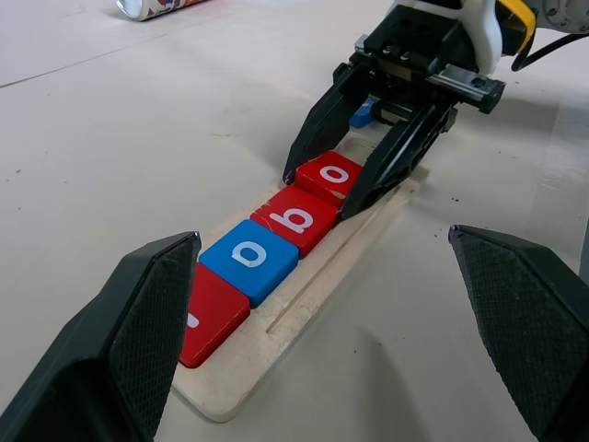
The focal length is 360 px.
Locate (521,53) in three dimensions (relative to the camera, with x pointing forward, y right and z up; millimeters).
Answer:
(219, 139, 102)

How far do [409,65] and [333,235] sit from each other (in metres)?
0.085

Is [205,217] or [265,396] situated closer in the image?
[265,396]

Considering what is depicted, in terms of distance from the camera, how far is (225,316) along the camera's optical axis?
0.129 metres

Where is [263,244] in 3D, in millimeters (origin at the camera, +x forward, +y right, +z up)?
(154, -13, -10)

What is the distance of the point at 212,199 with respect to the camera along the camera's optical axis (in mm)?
187

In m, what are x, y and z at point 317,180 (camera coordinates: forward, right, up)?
(0.179, 0.011, 0.019)

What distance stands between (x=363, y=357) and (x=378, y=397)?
0.014m

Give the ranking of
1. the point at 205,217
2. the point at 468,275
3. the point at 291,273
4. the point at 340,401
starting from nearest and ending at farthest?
the point at 468,275 < the point at 340,401 < the point at 291,273 < the point at 205,217

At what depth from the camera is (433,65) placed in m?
0.161

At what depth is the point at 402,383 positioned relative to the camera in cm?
12.2

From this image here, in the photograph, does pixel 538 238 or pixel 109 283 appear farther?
pixel 538 238

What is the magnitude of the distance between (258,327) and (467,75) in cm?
14.4

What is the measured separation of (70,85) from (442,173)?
27.2 centimetres

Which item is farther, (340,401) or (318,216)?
(318,216)

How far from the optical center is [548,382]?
65 mm

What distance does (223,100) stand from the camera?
0.852 feet

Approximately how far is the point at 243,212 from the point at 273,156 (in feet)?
0.163

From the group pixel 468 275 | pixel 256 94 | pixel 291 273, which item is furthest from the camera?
pixel 256 94

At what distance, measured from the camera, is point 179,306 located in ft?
0.286

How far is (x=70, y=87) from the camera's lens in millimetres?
269

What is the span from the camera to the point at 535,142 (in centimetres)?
23.6

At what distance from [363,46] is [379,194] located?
74 mm
